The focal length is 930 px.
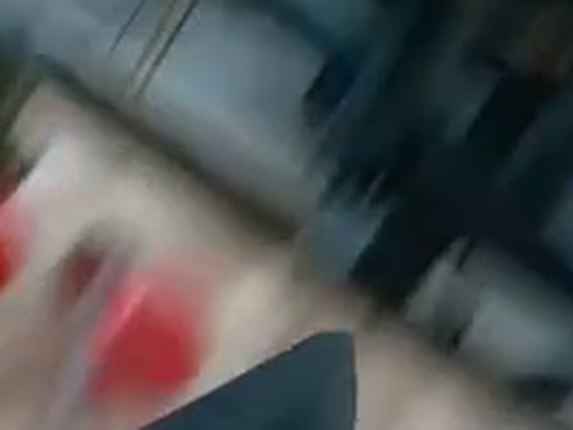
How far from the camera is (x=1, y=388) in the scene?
41.5 cm

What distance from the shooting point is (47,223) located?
541 mm

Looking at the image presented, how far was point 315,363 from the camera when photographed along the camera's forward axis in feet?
0.320

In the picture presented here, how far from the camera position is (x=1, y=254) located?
494 millimetres

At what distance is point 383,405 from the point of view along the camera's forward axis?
1.815ft

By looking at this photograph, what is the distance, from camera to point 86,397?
0.435m

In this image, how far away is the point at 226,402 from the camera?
0.287 feet

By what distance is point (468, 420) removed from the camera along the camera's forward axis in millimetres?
588

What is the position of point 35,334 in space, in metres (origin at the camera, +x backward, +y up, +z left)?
(-0.455, -0.054, 0.107)

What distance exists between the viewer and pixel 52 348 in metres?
0.454
